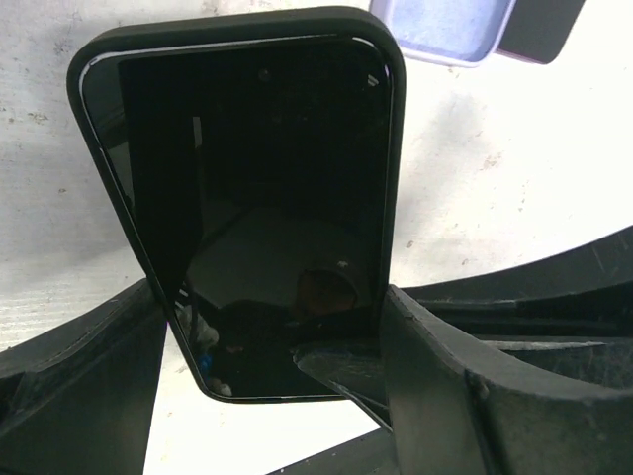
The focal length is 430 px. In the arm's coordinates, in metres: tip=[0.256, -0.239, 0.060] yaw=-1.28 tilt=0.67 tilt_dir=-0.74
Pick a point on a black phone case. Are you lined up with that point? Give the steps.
Black phone case: pixel (226, 28)
Where the gripper would land if it went straight down: (271, 291)
Gap right in the picture ~ -0.018 m
Gap up in the picture ~ 0.085 m
Picture right, in the arm's axes = (cos(yaw), sin(yaw)) = (cos(-1.28), sin(-1.28)) = (0.287, -0.958)
Picture up, in the arm's axes = (-sin(yaw), cos(yaw)) = (0.958, 0.287)
Move = gap right * picture right + gap up * picture up = -0.018 * (0.287, -0.958) + 0.085 * (0.958, 0.287) = (0.076, 0.042) m
Target = tip + move = (0.256, -0.239) + (0.076, 0.042) = (0.332, -0.197) m
Distance to move = sqrt(0.076**2 + 0.042**2) = 0.087 m
Lined up (within 0.02 m)? 0.087 >= 0.02, so no
